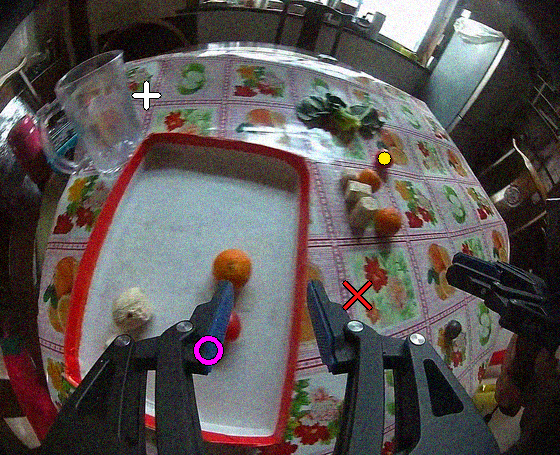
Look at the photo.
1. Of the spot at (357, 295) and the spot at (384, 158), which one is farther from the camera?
The spot at (384, 158)
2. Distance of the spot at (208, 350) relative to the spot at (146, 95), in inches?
15.1 in
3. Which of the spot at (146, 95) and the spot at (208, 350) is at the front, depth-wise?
The spot at (208, 350)
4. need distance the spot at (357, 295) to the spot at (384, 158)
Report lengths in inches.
8.7 in
